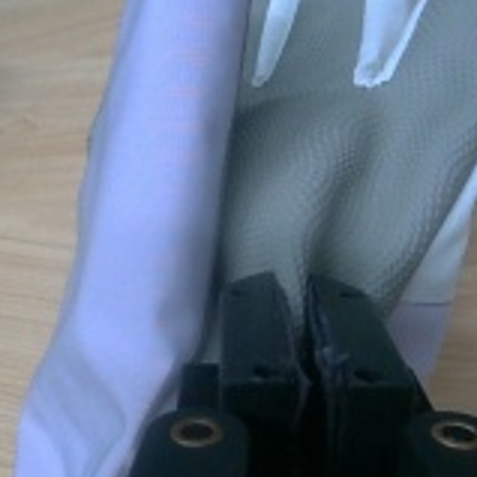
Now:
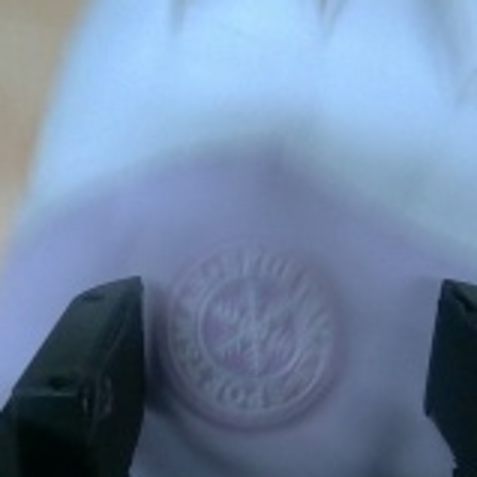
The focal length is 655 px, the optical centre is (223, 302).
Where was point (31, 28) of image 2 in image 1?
out of view
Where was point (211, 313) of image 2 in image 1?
out of view
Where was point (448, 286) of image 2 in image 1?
on the gripper
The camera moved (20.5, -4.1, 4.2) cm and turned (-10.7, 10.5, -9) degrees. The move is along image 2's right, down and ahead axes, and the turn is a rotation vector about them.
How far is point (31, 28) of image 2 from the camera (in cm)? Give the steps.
Match in image 1: out of view, so can't triangulate
Estimated depth ~ 18.6 cm
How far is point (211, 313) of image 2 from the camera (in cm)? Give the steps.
Match in image 1: out of view, so can't triangulate
Estimated depth ~ 10.7 cm
